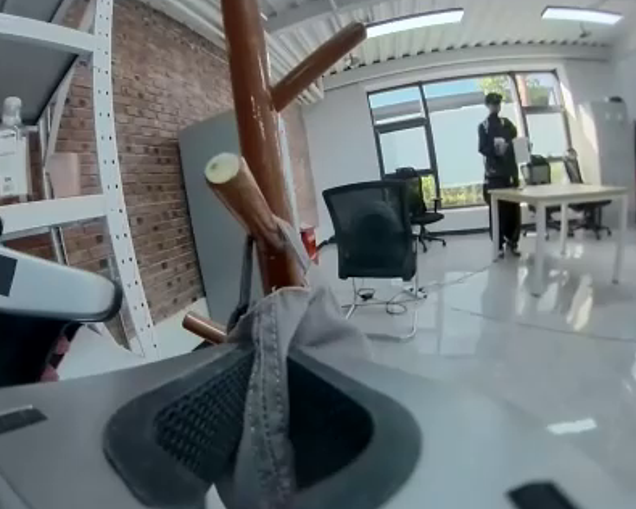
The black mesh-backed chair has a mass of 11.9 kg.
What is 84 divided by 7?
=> 12
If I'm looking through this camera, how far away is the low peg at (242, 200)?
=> 0.11 m
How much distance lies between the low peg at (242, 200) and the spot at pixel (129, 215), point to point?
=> 1.34 m
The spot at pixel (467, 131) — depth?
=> 3.48 m
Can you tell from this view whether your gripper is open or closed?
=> No, its jaws can't be made out clearly enough to tell.
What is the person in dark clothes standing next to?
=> The white table.
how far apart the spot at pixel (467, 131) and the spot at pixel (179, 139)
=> 4.19 m
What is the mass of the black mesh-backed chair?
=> 11.9 kg
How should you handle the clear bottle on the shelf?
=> Grip it gently and keep it upright.
